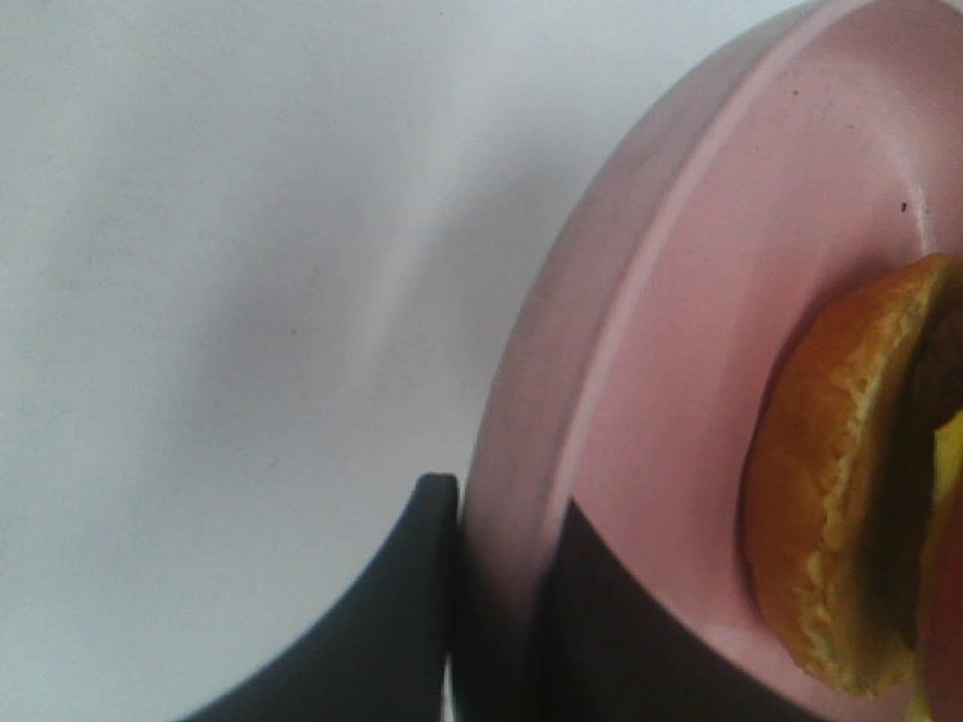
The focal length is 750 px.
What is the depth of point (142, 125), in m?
0.190
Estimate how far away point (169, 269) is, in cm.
19.4
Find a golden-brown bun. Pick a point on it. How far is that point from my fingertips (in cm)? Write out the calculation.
Where the fingertips would meet: at (482, 526), depth ~ 12.0 cm
Golden-brown bun: at (820, 482), depth ~ 14.8 cm
Ahead = object depth - fingertip depth = 14.8 - 12.0 = 2.8 cm
Right of the fingertips ~ 6.6 cm
Down from the fingertips ~ -0.2 cm
Total distance = sqrt(ahead**2 + right**2 + down**2) = sqrt(2.8**2 + 6.6**2 + (-0.2)**2) = 7.2 cm
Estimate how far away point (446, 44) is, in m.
0.242
